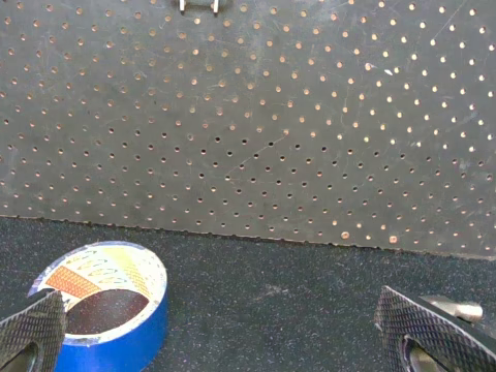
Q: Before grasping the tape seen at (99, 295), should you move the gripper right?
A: No.
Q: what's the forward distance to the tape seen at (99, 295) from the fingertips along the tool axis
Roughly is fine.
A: 0.13 m.
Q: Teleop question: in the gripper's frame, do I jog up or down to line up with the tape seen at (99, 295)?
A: Down.
